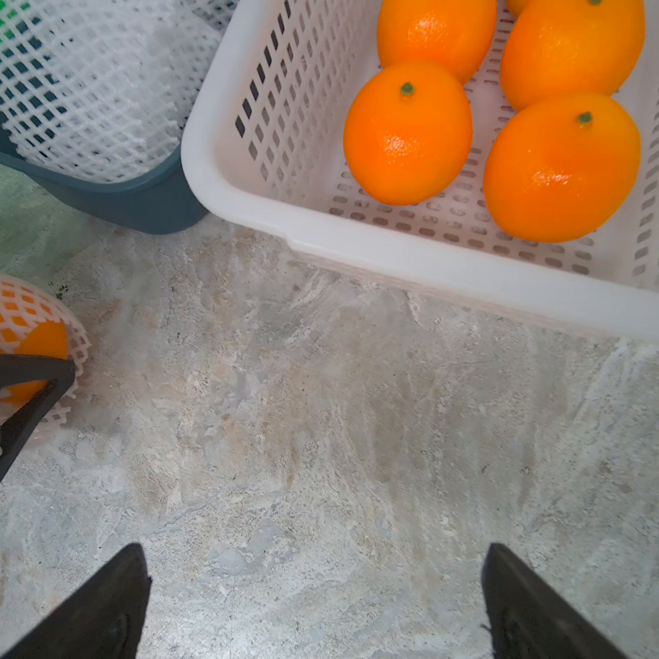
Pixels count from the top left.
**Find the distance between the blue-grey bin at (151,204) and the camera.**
23.5 centimeters

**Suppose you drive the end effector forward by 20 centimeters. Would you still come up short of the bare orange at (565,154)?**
no

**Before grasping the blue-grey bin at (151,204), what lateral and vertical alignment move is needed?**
left 10.2 centimeters, up 5.9 centimeters

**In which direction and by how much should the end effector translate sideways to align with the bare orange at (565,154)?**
right 13.1 centimeters

